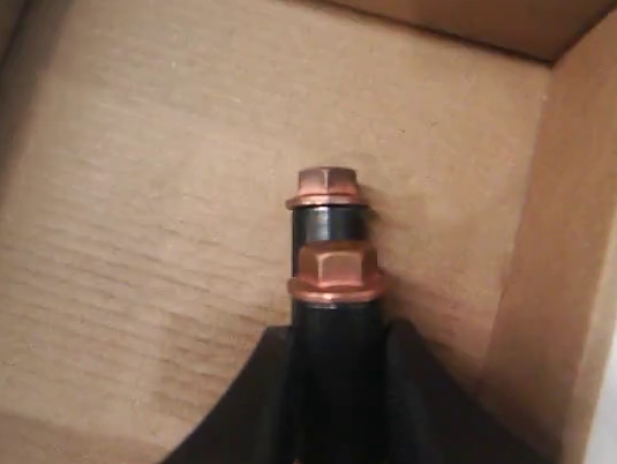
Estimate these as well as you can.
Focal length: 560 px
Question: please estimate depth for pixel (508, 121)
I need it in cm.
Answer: It's roughly 13.8 centimeters from the lens.

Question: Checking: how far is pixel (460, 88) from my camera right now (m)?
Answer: 0.139 meters or so.

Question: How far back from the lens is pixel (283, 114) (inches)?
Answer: 5.5 inches or so.

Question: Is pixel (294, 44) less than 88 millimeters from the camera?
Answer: no

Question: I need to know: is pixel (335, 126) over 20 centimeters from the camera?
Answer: no

